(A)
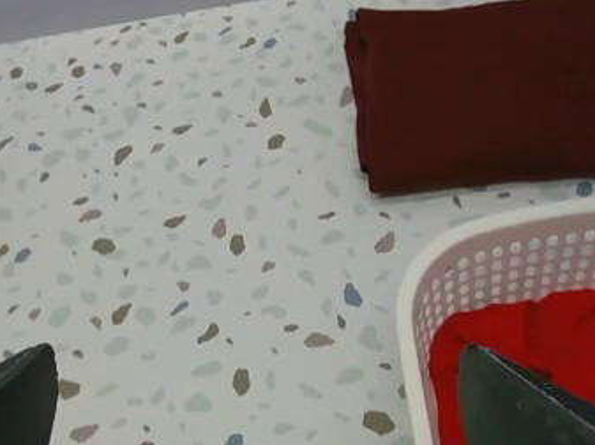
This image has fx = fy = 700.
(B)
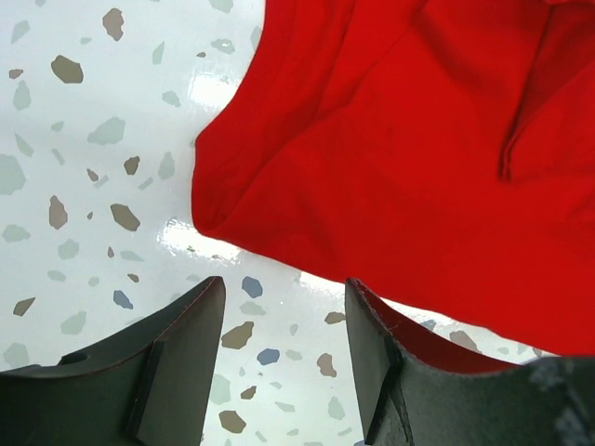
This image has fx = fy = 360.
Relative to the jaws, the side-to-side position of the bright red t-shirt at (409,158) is 7.2 cm right.
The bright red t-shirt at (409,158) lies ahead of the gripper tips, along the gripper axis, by 9.2 cm.
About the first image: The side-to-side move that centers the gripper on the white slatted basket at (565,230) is 18.8 cm right.
